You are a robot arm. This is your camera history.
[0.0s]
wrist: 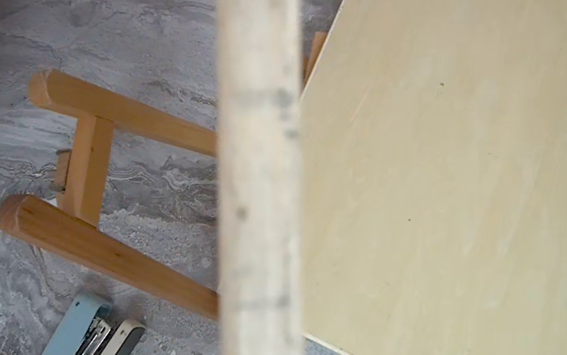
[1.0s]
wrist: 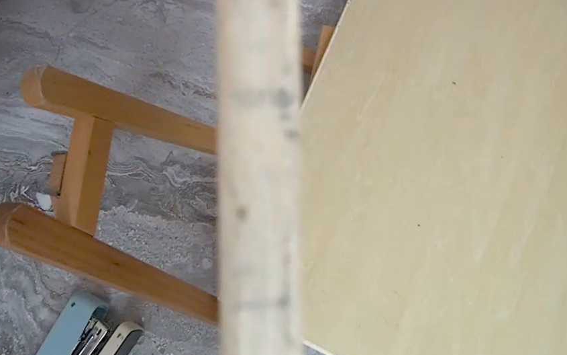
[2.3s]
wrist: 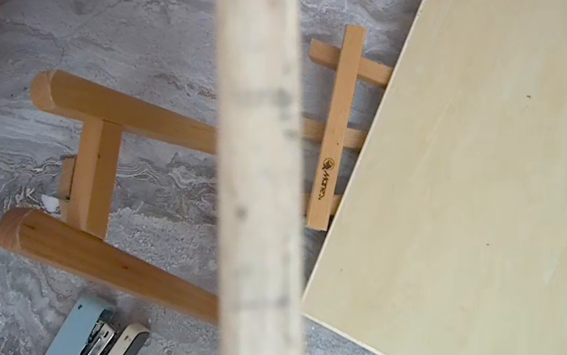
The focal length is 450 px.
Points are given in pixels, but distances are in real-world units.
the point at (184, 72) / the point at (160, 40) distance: 48 mm
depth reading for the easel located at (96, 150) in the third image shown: 253 mm
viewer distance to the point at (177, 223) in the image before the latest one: 457 mm
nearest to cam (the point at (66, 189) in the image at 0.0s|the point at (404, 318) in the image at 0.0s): the point at (66, 189) in the image at 0.0s
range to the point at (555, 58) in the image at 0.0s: 460 mm
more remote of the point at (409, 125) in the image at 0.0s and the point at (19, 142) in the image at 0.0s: the point at (19, 142) in the image at 0.0s
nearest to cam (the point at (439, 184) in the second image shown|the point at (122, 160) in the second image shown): the point at (439, 184) in the second image shown
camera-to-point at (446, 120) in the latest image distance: 424 mm
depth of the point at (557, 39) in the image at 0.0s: 469 mm
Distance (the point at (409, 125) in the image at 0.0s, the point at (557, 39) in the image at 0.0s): 190 mm
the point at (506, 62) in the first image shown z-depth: 456 mm
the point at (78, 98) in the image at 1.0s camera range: 236 mm
